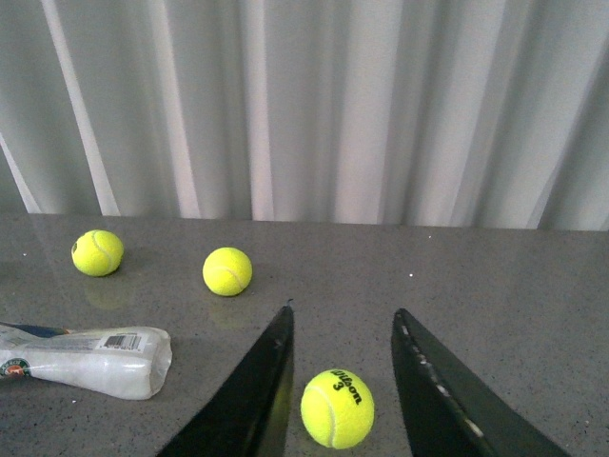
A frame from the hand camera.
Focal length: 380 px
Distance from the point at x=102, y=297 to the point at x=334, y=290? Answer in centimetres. 32.5 centimetres
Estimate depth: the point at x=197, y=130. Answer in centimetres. 63.0 centimetres
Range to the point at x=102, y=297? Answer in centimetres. 52.3 centimetres
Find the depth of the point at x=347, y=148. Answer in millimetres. 652 millimetres
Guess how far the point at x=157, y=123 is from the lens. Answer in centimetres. 65.5 centimetres
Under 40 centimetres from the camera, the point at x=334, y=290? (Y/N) N
